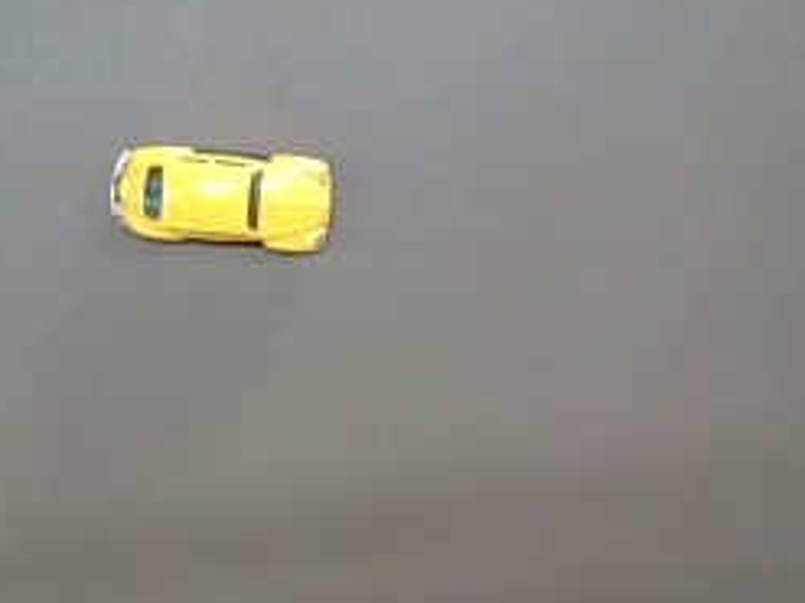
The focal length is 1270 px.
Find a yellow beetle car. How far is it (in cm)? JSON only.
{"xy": [174, 193], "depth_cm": 62.3}
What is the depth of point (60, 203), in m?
0.641
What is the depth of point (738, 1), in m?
0.629
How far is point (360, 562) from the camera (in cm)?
68.1
